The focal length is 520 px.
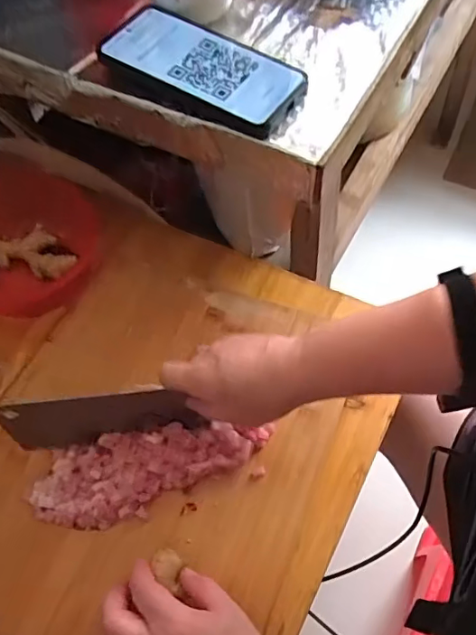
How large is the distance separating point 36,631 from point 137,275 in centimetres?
38.5

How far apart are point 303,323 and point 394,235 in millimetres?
921

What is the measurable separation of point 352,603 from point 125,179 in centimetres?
81.0

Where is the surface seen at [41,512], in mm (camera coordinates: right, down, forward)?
(-174, 178, 463)

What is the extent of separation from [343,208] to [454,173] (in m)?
1.535

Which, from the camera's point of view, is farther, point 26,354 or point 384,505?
point 384,505

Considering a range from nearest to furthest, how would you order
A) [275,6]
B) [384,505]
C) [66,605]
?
[66,605] → [275,6] → [384,505]

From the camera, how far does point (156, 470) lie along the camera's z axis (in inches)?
18.13

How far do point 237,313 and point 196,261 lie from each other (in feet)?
0.332

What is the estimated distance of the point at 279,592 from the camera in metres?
0.412

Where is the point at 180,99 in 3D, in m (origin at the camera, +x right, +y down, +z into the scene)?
(-0.040, -0.164, 0.481)

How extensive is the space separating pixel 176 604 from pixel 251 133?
37.0 centimetres

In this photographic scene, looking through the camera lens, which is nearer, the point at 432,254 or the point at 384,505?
the point at 384,505

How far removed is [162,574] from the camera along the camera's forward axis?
398 millimetres

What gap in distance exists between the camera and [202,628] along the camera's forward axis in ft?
1.130

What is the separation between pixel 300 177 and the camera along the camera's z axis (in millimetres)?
456

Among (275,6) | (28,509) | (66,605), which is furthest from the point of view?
(275,6)

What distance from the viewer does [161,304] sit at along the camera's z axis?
0.645m

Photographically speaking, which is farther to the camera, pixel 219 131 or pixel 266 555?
pixel 219 131

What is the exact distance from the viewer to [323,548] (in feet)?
1.439

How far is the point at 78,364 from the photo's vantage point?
2.012ft

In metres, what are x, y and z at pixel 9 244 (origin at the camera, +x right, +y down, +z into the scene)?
(-0.249, -0.068, 0.658)

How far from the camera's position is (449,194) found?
4.768 feet
